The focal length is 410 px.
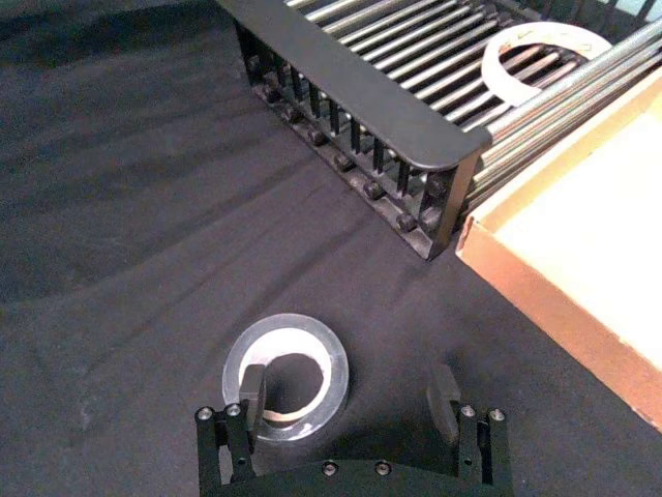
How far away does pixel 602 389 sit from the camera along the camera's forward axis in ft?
0.646

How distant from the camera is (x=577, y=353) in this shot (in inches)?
7.95

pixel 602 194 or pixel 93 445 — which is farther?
pixel 602 194

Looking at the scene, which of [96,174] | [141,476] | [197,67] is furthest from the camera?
[197,67]

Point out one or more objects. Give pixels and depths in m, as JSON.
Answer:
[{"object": "silver tape", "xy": [297, 335], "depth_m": 0.201}]

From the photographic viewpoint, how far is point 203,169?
295 millimetres

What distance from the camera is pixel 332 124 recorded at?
27.1 centimetres

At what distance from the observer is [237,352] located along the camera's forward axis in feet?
0.636

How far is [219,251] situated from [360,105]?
12.6 centimetres

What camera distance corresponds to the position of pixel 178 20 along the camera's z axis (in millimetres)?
411

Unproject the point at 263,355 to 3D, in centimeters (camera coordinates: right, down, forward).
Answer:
(-3.5, 5.0, 20.2)

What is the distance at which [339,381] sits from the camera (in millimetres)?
184

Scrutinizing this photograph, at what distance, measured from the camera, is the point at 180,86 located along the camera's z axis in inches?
13.82

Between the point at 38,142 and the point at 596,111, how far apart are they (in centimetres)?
40.6

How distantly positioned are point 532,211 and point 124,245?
0.261 meters

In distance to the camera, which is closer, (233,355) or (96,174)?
(233,355)

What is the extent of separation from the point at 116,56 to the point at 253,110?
0.169 metres

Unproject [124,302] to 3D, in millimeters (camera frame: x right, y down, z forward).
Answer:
(-124, 29, 240)
